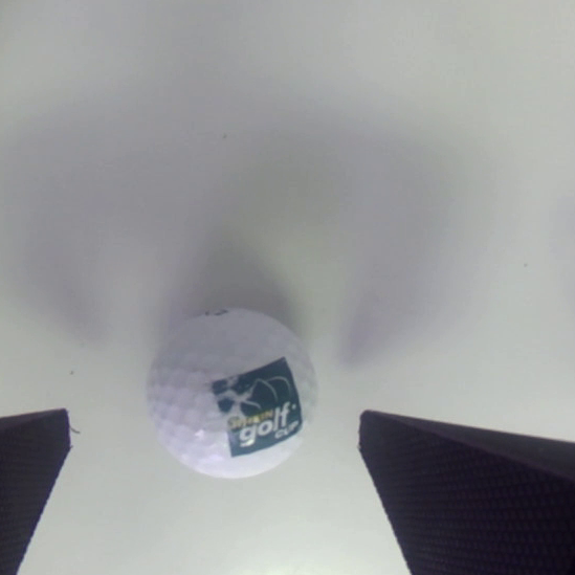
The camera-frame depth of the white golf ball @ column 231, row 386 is 0.10m.
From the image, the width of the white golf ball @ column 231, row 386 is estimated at 0.04m.
